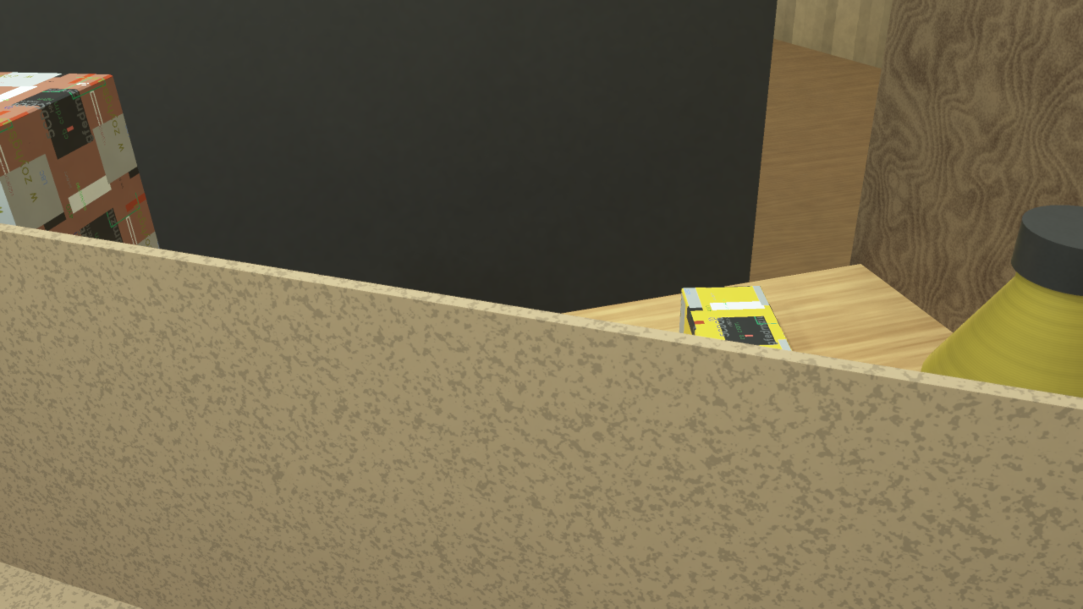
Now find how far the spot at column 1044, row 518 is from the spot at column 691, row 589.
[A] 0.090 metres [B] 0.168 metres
A

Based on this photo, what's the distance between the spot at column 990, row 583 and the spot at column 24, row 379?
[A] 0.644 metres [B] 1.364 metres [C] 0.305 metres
C

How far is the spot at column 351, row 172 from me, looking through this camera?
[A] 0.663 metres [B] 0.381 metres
A

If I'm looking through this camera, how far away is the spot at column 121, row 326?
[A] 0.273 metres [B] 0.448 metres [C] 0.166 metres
A

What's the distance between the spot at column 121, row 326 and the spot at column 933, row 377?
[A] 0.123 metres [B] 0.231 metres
B

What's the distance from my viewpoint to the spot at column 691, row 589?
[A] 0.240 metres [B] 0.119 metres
A

